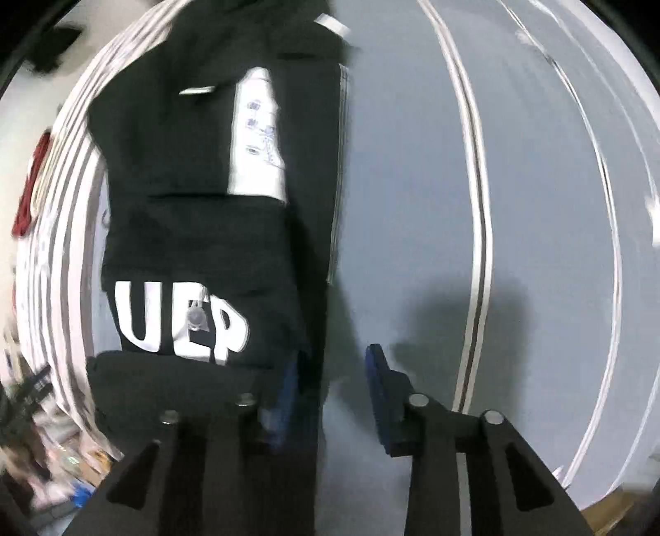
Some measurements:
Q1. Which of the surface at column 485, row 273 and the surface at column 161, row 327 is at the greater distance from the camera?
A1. the surface at column 161, row 327

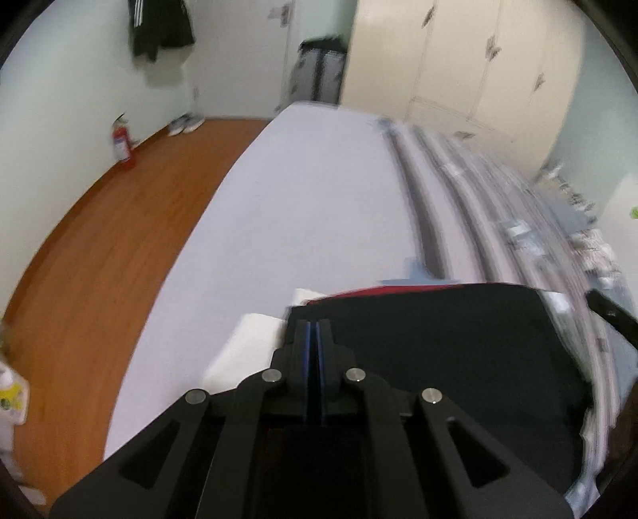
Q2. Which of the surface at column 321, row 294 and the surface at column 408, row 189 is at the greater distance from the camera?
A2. the surface at column 408, row 189

